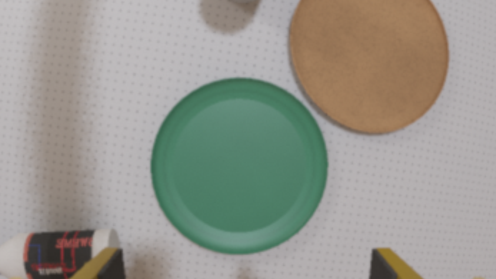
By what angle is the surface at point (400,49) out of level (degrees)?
0

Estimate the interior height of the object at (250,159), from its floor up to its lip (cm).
0.9

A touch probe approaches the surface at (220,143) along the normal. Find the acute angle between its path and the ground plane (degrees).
90

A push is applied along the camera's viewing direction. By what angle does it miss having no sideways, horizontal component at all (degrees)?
6

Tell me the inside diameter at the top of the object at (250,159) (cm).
16.8

